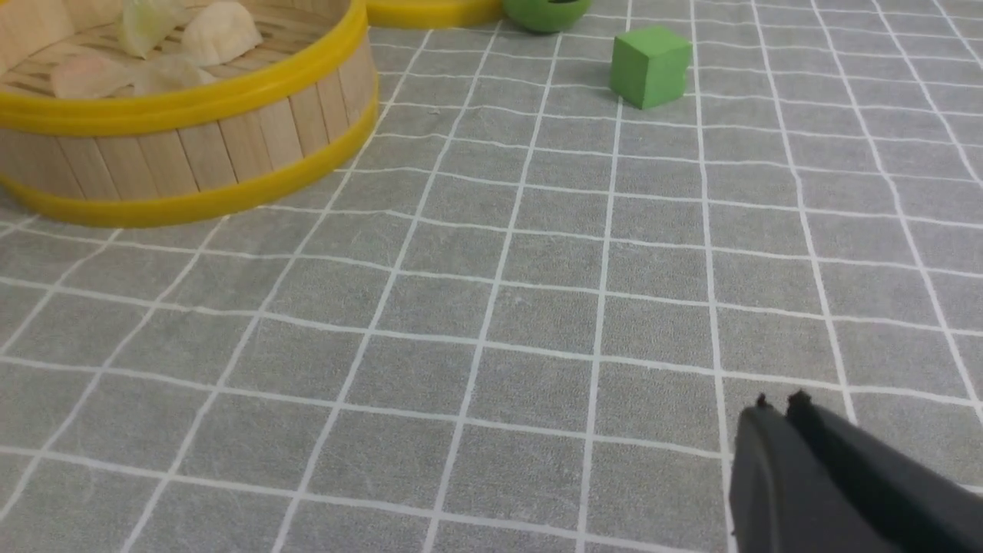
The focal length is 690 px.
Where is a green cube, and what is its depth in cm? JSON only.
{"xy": [653, 52], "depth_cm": 41.5}
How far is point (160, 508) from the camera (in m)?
0.237
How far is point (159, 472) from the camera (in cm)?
24.6
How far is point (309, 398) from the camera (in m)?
0.271
